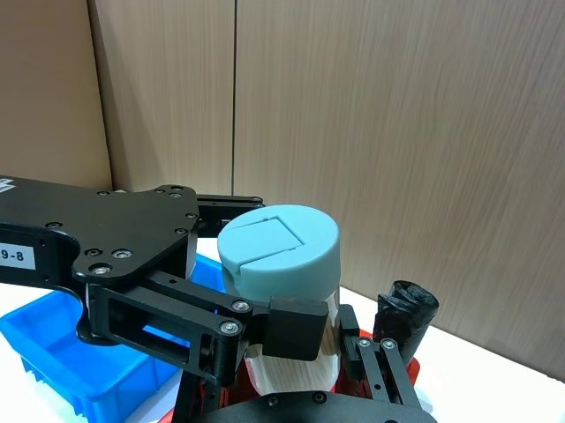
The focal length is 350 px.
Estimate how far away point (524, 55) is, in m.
0.374
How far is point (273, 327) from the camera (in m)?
0.100
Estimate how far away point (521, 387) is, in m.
0.448
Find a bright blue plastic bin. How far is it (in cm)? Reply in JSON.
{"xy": [120, 378], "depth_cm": 33.2}
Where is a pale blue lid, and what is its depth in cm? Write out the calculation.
Location: (279, 250)
Edges: (219, 253), (339, 251)
Size in pixels = sqrt((339 - 219)^2 + (253 - 251)^2) = 120 px
Physical size: about 4.2 cm
Depth = focal length * physical size / size in pixels = 350 * 4.2 / 120 = 12.2 cm
